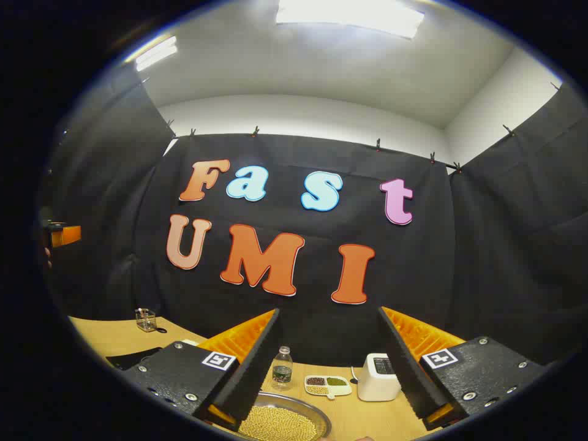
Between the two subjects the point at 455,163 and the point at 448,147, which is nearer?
the point at 455,163

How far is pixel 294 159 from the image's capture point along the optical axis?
1.051 metres

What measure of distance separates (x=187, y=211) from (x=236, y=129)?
1.216 meters

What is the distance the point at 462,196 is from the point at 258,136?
133.6 cm

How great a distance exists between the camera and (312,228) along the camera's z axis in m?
0.889

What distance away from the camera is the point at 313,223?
0.898m

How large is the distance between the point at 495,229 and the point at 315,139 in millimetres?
1153

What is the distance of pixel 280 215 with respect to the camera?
3.042ft

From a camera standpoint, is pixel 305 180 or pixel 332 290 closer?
pixel 332 290

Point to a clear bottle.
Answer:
[282, 367]

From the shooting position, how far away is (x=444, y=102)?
49.35 inches

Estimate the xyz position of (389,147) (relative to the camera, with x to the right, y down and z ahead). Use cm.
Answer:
(58.7, -53.7, 106.6)

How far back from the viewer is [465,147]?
121.7cm

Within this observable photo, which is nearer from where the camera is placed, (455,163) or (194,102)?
(455,163)

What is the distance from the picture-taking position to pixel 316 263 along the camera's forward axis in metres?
0.832

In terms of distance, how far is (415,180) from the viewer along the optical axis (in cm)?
93.5

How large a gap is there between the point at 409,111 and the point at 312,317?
2.465 m

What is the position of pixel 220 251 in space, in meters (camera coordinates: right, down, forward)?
(-0.356, 0.163, 0.887)
